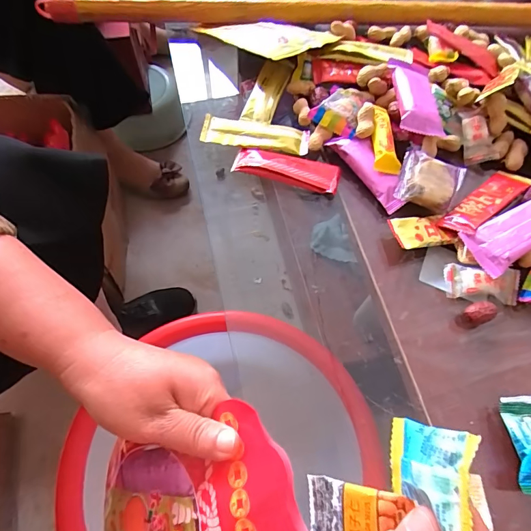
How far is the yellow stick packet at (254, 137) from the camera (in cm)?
38.2
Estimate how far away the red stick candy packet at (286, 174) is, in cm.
36.7
